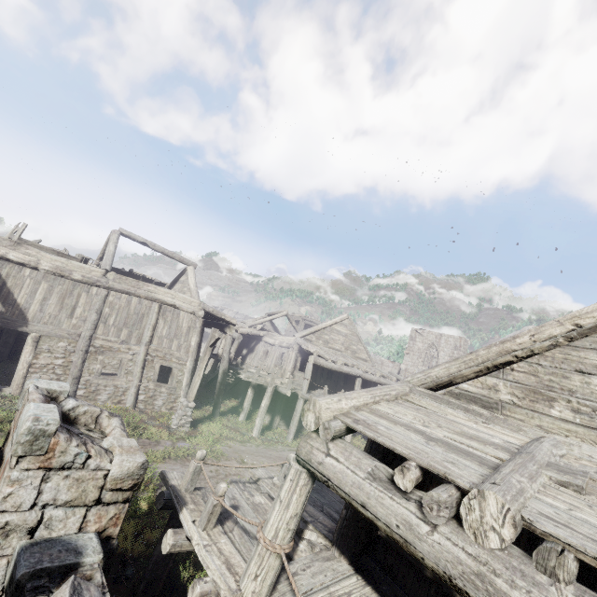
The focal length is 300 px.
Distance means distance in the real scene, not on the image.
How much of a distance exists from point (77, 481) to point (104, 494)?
1.26ft

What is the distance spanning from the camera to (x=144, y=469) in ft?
12.7

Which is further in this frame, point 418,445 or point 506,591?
point 418,445

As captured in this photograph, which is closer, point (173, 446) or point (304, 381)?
point (173, 446)

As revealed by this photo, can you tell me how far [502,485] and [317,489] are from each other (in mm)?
5913

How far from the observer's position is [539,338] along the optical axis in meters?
4.54

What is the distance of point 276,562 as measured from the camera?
12.7ft

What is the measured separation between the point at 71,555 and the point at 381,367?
3846 cm

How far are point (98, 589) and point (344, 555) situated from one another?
12.5 feet

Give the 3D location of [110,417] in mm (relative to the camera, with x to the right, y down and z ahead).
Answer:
(-2898, 1833, 4602)

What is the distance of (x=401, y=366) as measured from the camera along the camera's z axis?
3569 cm

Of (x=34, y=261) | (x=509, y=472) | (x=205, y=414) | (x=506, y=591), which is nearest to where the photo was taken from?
(x=506, y=591)

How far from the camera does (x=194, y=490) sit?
19.4 ft

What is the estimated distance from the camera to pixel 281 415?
762 inches

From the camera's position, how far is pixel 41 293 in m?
12.3

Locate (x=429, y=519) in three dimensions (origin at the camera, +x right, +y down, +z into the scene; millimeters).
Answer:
(1212, 2040, 2760)

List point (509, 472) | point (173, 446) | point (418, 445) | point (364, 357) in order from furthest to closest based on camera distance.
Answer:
point (364, 357), point (173, 446), point (418, 445), point (509, 472)

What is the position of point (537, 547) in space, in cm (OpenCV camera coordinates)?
(186, 194, 233)

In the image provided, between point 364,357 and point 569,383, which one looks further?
point 364,357

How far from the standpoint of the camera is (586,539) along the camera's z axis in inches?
88.4

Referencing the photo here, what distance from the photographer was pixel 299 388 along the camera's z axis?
1980 centimetres

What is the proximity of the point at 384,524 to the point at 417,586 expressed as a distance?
8.33ft

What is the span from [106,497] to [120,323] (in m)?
12.1
